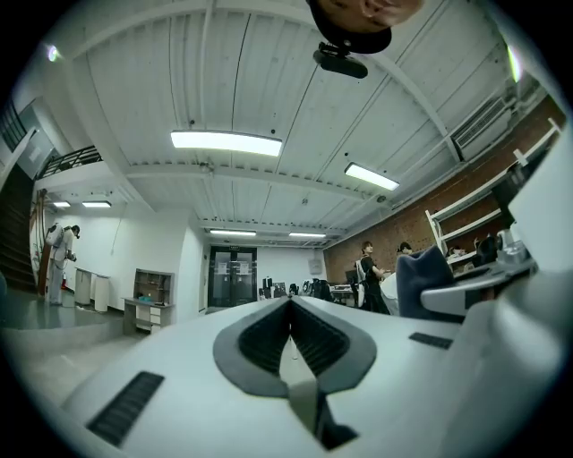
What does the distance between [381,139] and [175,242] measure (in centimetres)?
418.5

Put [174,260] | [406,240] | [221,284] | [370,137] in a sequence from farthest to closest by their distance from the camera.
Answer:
[221,284]
[406,240]
[174,260]
[370,137]

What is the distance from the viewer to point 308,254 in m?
5.262

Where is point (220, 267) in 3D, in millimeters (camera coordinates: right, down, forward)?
(-2392, 1379, 4518)

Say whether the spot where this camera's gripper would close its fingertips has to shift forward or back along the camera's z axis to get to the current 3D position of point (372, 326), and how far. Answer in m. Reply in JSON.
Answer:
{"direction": "back", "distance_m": 0.053}

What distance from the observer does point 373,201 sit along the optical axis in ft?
9.316

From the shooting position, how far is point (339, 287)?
4.222 meters

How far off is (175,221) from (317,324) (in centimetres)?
352.6

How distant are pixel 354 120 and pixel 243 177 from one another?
1.746m

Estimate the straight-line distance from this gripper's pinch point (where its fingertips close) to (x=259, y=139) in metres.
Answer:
1.479

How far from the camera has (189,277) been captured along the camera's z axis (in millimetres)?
2679

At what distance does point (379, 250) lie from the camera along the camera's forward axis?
133.56 inches

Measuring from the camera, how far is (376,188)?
8.603 feet

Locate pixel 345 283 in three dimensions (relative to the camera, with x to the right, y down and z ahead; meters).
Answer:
(2.118, 1.955, 4.453)

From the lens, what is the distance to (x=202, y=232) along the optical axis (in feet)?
12.316

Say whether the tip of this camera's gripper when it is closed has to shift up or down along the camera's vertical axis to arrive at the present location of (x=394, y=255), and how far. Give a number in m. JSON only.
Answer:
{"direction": "down", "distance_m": 0.628}

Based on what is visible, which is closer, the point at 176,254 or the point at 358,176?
the point at 358,176

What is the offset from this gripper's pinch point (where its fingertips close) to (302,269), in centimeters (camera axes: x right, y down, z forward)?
(58.7, 149.2, 487.1)

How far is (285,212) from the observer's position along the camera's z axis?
137.60 inches

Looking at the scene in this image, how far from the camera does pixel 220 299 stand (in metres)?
4.122

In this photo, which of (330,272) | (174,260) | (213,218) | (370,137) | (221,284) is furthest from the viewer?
(330,272)

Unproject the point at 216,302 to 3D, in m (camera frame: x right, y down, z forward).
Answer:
(-2.443, 2.567, 4.031)

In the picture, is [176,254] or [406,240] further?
[406,240]

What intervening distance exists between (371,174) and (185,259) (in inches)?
153.10

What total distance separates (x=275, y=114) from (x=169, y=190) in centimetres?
251.3

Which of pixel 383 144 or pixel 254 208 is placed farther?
pixel 254 208

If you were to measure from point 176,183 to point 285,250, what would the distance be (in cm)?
400.7
